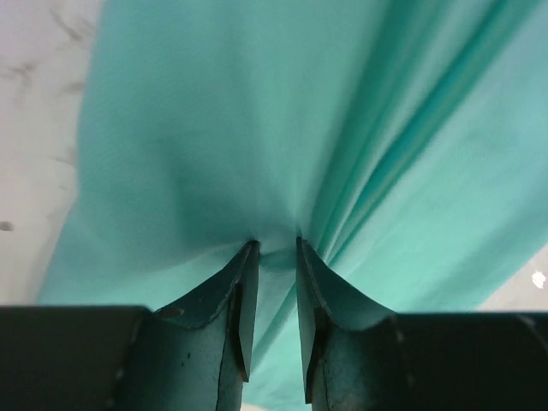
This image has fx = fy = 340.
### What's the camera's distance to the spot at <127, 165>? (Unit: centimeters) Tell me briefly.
Maybe 12.1 cm.

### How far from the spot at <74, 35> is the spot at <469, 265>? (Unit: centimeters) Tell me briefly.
It comes to 20.4 cm.

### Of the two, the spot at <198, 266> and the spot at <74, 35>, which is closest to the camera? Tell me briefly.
Looks like the spot at <74, 35>.

